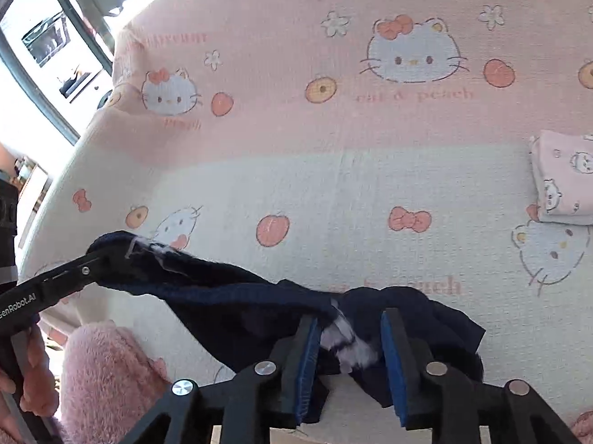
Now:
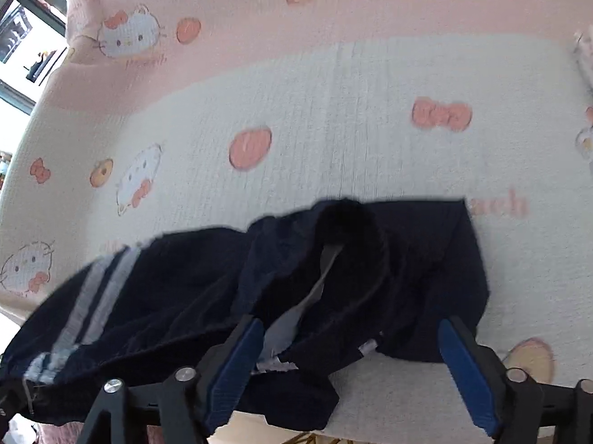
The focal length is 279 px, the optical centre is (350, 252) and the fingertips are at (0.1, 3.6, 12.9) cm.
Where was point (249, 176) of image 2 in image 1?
[271, 252]
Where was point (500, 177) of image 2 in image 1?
[444, 267]
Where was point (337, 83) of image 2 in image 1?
[339, 187]
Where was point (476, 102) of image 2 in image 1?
[437, 208]
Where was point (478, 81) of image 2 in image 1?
[442, 190]
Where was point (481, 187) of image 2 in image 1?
[429, 274]
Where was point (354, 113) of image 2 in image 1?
[349, 214]
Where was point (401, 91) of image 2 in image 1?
[384, 198]
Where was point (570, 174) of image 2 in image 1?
[501, 262]
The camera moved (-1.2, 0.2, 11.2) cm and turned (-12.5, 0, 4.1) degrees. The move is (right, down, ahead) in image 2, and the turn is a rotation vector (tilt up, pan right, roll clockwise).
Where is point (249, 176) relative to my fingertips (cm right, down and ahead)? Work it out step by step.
In image 1: (271, 252)
Lens distortion: too large to triangulate
Estimated depth ≈ 25.6 cm
Right of the camera ≈ -9.9 cm
Down from the camera ≈ -7.5 cm
From the fingertips = (right, down, depth) − fingertips = (-9.9, -7.5, 25.6) − (0.1, 3.6, 12.9) = (-10.0, -11.1, 12.7) cm
Between the fingers? no
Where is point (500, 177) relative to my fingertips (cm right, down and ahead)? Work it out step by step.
In image 1: (444, 267)
Lens distortion: too large to triangulate
Estimated depth ≈ 19.2 cm
Right of the camera ≈ 11.9 cm
Down from the camera ≈ -5.9 cm
From the fingertips = (right, down, depth) − fingertips = (11.9, -5.9, 19.2) − (0.1, 3.6, 12.9) = (11.8, -9.5, 6.3) cm
Between the fingers? no
